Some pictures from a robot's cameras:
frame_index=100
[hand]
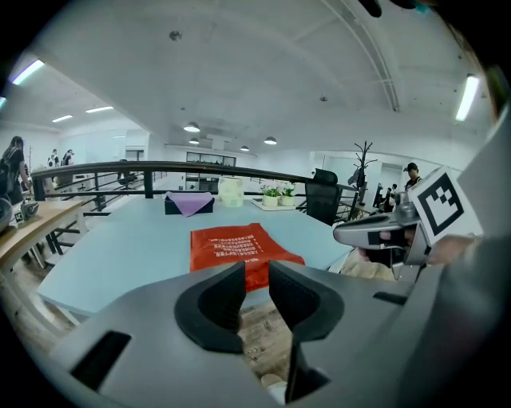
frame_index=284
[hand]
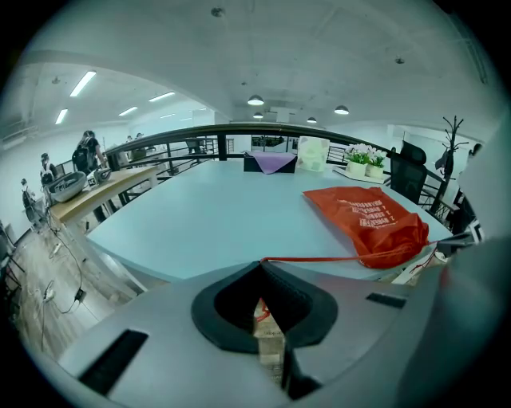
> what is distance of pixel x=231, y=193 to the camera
about 1.1 ft
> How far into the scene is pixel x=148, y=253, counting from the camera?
about 0.5 ft
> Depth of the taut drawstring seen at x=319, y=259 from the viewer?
about 0.5 ft
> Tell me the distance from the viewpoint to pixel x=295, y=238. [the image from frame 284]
about 0.6 ft
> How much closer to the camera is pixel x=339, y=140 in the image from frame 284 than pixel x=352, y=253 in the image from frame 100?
2.8 ft
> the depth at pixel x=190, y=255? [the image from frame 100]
about 1.0 ft
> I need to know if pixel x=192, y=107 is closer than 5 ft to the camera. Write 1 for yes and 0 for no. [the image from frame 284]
0
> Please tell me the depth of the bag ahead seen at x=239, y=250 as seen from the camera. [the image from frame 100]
about 1.2 ft
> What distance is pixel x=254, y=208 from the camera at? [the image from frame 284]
about 0.9 ft
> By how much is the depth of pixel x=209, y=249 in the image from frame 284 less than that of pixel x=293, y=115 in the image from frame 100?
11.8 ft
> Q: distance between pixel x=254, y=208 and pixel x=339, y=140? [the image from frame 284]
about 3.2 ft
